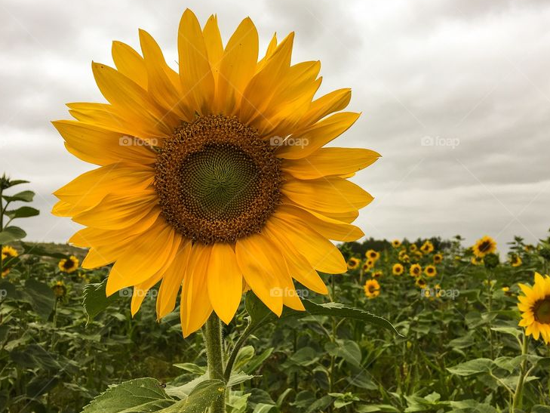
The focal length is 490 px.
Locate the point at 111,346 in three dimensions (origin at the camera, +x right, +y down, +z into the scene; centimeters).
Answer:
(-207, 177, 625)

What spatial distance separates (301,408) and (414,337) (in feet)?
6.84

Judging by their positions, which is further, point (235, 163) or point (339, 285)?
point (339, 285)

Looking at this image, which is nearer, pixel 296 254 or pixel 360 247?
pixel 296 254

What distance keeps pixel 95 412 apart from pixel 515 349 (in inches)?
189

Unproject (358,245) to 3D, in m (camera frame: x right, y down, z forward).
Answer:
(2.17, 0.99, 12.71)

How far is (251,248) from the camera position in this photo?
1.80 metres

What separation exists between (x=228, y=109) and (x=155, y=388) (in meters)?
1.00

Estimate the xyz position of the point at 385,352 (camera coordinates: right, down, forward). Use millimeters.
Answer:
(1300, 1714, 5845)

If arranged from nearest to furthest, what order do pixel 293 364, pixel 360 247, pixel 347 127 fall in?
pixel 347 127 → pixel 293 364 → pixel 360 247

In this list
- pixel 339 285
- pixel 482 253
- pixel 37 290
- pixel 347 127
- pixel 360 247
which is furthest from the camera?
pixel 360 247

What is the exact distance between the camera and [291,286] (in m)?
1.70

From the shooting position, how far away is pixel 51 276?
7.17 m

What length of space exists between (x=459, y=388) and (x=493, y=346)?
2.34 feet

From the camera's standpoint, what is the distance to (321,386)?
438 cm

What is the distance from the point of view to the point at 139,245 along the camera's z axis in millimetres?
1768

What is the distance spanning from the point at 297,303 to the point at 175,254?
0.49 metres

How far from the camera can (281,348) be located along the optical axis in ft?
16.2

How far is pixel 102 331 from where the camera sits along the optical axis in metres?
4.55

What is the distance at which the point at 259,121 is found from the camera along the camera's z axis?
5.94 feet

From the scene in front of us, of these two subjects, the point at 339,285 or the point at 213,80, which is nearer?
the point at 213,80

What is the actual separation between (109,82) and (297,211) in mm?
805

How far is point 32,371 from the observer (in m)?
4.40
